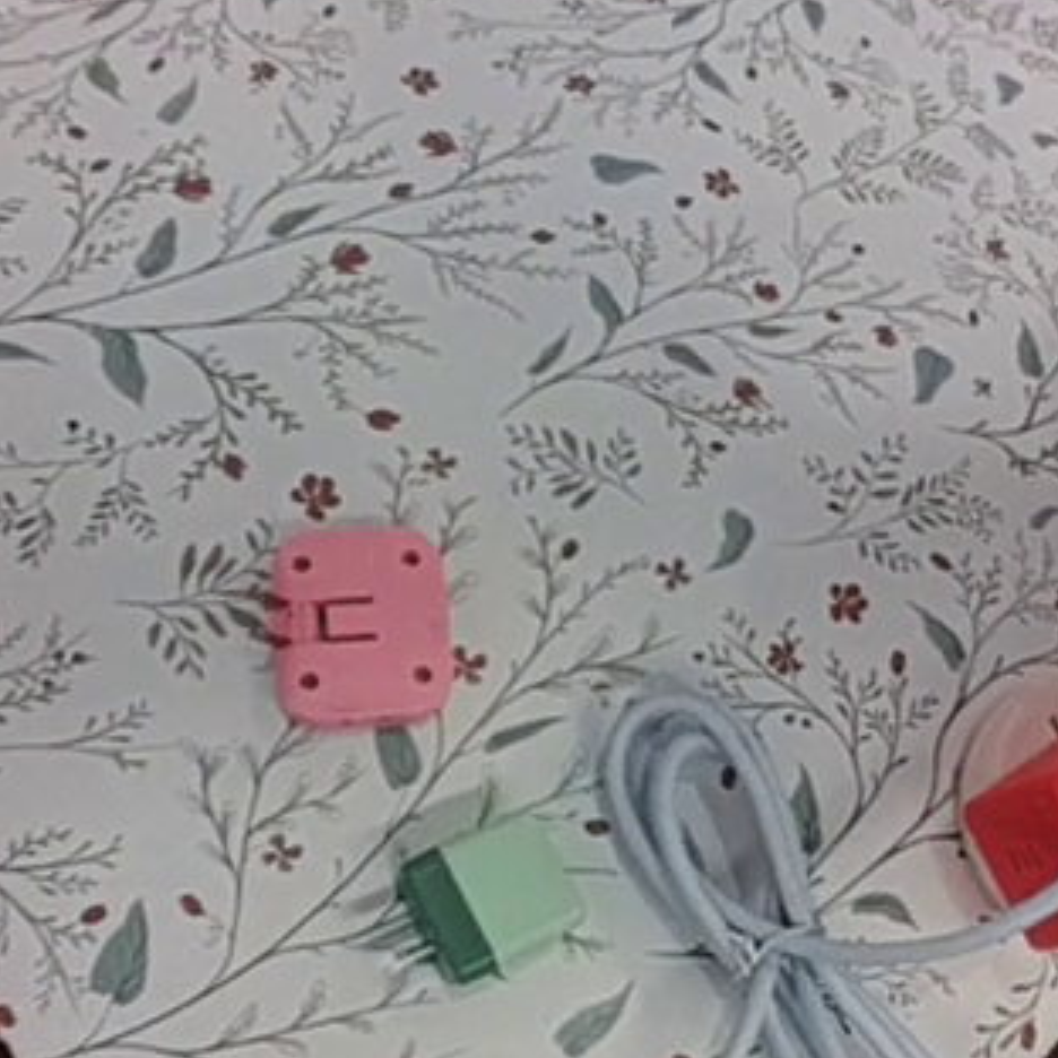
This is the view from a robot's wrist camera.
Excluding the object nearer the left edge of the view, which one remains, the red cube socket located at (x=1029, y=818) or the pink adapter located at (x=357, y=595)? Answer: the red cube socket
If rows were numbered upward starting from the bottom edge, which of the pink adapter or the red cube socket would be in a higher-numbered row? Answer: the pink adapter
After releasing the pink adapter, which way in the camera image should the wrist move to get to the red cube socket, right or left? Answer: right
